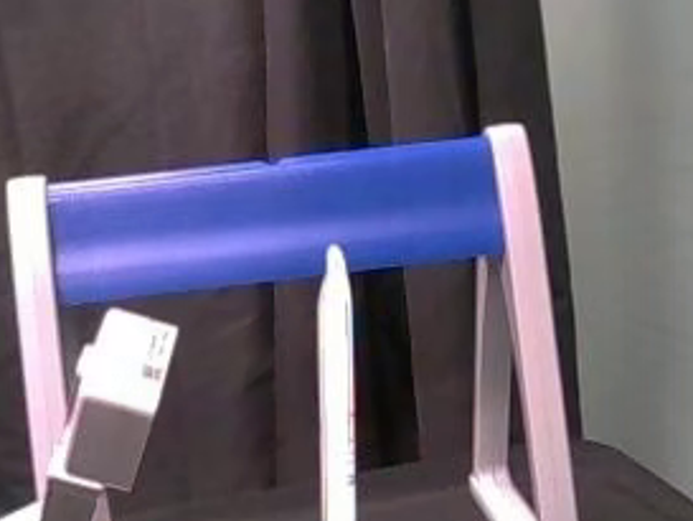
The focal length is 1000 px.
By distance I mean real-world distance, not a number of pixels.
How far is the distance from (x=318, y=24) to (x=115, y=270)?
0.579 meters

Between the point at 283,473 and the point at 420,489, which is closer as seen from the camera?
the point at 420,489

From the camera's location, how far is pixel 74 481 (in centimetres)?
31.0

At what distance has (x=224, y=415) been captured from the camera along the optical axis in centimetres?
119.2

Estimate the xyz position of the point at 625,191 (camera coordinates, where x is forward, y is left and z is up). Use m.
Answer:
(1.268, -0.345, 0.086)

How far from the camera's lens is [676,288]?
1.195 m

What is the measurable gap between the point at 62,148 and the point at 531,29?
0.605 m

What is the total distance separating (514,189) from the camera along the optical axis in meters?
0.580

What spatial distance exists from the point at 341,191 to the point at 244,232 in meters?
0.060

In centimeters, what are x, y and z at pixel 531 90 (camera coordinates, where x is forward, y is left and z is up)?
(91.4, -16.6, 15.4)

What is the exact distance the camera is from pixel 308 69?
1063mm

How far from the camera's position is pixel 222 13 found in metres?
1.130

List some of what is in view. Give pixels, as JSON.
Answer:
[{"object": "thermometer", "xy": [338, 438]}]

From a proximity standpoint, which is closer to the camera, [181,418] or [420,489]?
[420,489]

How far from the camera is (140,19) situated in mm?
1175

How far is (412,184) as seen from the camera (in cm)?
57.7

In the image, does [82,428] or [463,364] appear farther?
[463,364]

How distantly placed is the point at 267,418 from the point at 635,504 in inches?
21.86
